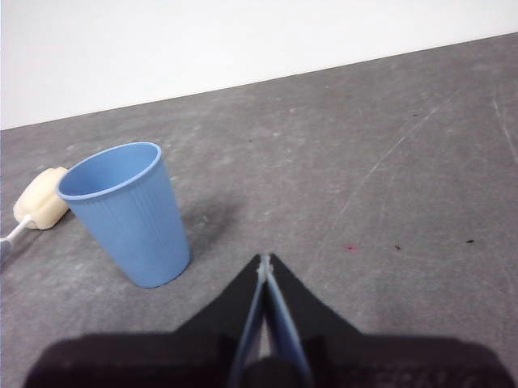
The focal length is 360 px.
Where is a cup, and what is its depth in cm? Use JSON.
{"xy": [128, 212], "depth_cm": 26.4}
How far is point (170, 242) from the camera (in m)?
0.302
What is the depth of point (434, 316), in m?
0.233
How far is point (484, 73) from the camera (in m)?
0.523
